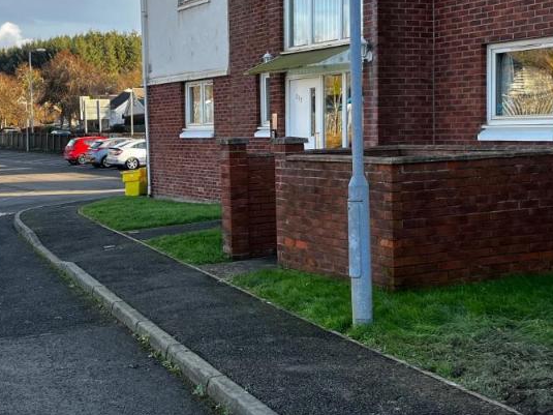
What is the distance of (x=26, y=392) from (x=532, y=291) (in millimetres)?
4384

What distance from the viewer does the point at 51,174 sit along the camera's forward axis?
142ft

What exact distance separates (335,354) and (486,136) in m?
6.34

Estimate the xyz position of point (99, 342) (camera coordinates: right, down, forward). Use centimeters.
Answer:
(-149, 113, 744)

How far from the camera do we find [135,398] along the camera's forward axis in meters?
5.80

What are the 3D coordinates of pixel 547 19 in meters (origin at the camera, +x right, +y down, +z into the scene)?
(3.21, -2.25, 10.98)

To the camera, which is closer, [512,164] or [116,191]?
[512,164]

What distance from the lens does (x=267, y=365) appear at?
614 cm

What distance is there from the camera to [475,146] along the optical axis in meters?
12.0

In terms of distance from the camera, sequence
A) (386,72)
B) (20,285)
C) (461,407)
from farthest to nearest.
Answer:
(386,72)
(20,285)
(461,407)

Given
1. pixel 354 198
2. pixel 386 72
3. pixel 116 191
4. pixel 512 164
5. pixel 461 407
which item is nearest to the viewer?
pixel 461 407

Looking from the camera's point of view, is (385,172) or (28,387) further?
(385,172)

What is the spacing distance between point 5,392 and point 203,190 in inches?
499

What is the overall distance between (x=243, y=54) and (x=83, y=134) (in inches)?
2270

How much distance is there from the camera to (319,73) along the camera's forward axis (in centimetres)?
1444

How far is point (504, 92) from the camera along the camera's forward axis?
12.0 meters

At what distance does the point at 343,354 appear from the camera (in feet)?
21.0

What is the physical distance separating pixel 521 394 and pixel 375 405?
2.76ft

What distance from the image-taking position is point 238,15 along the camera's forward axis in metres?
17.2

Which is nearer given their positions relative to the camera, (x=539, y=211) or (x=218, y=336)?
(x=218, y=336)

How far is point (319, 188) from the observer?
350 inches

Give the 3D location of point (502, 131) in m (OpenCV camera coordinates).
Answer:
(2.88, -0.97, 11.77)

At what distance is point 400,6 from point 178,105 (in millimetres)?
8036
